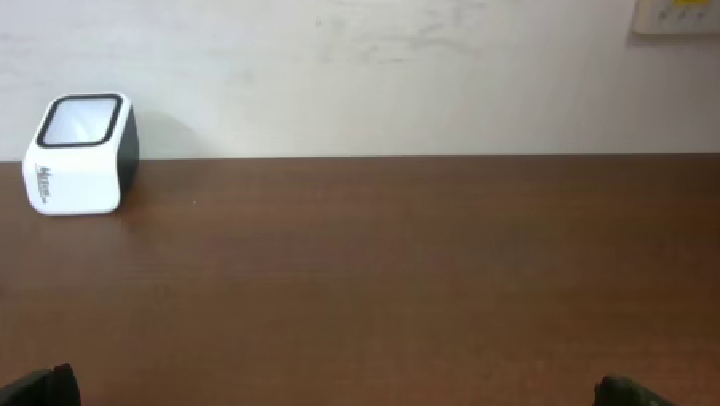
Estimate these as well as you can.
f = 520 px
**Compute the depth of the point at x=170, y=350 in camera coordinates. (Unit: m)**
0.337 m

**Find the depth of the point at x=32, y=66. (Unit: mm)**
560 mm

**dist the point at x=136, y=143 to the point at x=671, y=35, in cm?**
60.8 cm

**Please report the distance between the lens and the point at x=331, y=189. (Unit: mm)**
556 mm

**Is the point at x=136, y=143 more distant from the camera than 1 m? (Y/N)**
N

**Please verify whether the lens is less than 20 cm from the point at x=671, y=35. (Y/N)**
N

